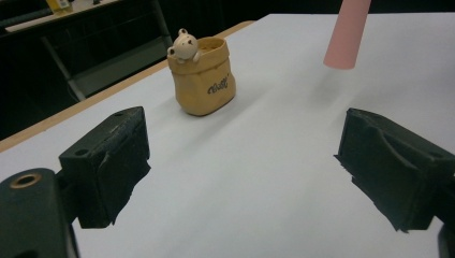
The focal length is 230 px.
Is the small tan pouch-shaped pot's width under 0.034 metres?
no
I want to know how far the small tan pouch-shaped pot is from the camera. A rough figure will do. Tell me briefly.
It's roughly 0.28 metres from the lens.
